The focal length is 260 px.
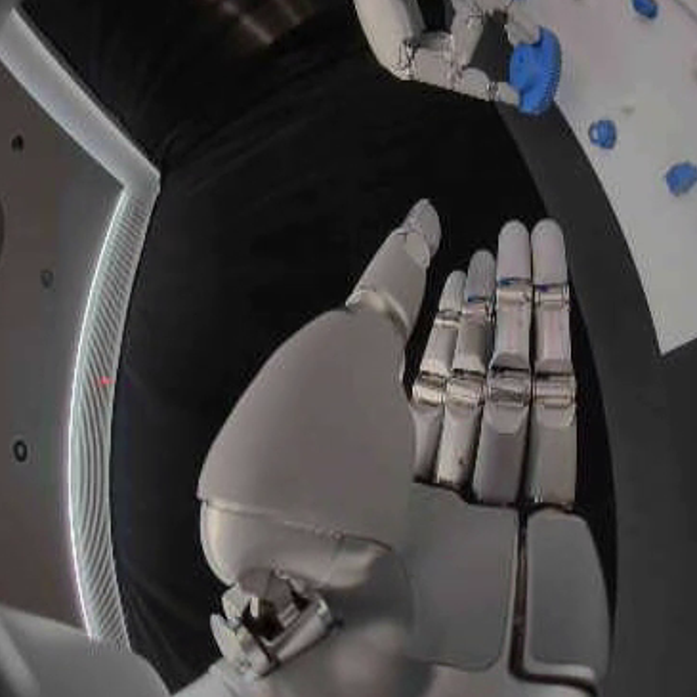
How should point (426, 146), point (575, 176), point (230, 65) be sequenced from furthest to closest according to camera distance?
point (230, 65)
point (426, 146)
point (575, 176)

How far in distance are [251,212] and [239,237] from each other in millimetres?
82

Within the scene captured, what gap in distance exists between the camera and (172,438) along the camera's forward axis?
748 mm

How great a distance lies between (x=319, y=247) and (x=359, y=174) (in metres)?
0.217

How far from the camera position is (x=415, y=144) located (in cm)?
65.9

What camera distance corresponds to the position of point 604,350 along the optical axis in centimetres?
18.7

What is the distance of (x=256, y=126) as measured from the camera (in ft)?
3.158

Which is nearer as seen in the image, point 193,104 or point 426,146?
point 426,146

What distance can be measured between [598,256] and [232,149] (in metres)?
1.291

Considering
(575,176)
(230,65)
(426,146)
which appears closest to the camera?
(575,176)

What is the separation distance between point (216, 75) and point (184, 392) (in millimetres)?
1205

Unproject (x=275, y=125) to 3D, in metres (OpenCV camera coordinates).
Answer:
(-0.321, -0.728, 0.915)

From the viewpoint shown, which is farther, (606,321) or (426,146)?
(426,146)

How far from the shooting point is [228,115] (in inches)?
42.07

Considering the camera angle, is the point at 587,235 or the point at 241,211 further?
the point at 241,211

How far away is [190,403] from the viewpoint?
0.750 meters

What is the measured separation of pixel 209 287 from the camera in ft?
2.698

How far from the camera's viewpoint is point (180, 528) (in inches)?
26.61

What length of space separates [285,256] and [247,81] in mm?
967

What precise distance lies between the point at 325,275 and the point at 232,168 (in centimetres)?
68.2

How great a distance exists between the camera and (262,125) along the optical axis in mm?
952

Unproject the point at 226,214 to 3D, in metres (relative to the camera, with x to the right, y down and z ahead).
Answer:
(-0.466, -0.390, 0.882)

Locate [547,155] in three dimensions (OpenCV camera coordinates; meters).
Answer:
(0.225, -0.180, 0.213)
